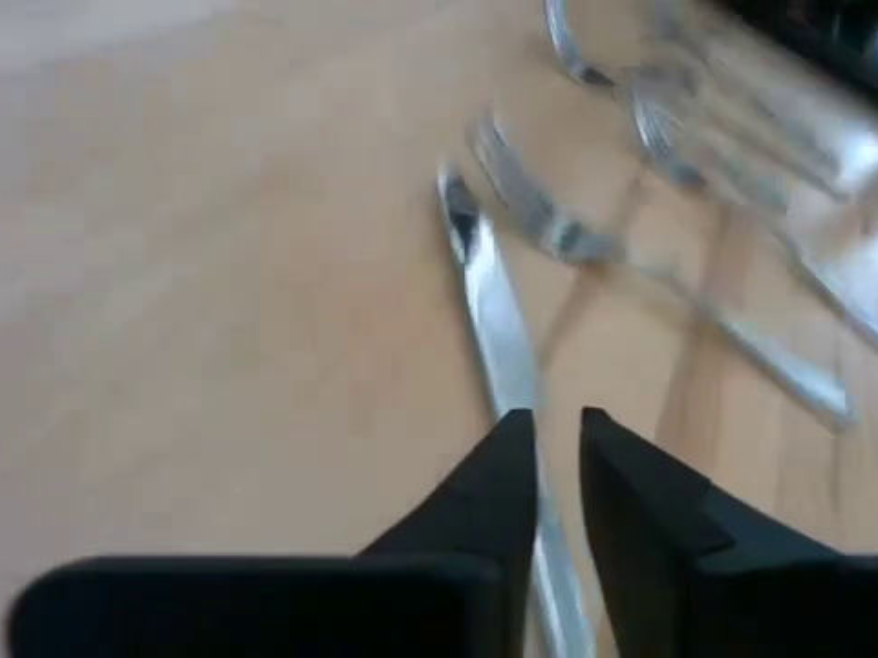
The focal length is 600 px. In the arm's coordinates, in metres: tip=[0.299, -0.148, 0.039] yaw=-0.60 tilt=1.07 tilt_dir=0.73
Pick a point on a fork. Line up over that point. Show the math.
Fork: at (556, 234)
Going straight down, the gripper lands at: (457, 528)
Error right in the picture ≈ 0.036 m
Error up in the picture ≈ 0.124 m
Picture right, in the arm's axes = (cos(yaw), sin(yaw)) = (cos(-0.60), sin(-0.60)) = (0.825, -0.565)
Picture up, in the arm's axes = (-sin(yaw), cos(yaw)) = (0.565, 0.825)
Move = error right × picture right + error up × picture up = 0.036 × (0.825, -0.565) + 0.124 × (0.565, 0.825) = (0.100, 0.082) m
Target = tip + move = (0.299, -0.148) + (0.100, 0.082) = (0.399, -0.066) m
Distance to move = √(0.100² + 0.082²) = 0.129 m
Lined up already (within 0.02 m)? 0.129 ≥ 0.02, so no
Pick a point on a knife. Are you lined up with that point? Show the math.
Knife: at (496, 317)
Going straight down, the gripper lands at: (457, 528)
Error right in the picture ≈ 0.011 m
Error up in the picture ≈ 0.071 m
Picture right, in the arm's axes = (cos(yaw), sin(yaw)) = (cos(-0.60), sin(-0.60)) = (0.825, -0.565)
Picture up, in the arm's axes = (-sin(yaw), cos(yaw)) = (0.565, 0.825)
Move = error right × picture right + error up × picture up = 0.011 × (0.825, -0.565) + 0.071 × (0.565, 0.825) = (0.049, 0.052) m
Target = tip + move = (0.299, -0.148) + (0.049, 0.052) = (0.348, -0.096) m
Distance to move = √(0.049² + 0.052²) = 0.071 m
Lined up (within 0.02 m)? 0.071 ≥ 0.02, so no
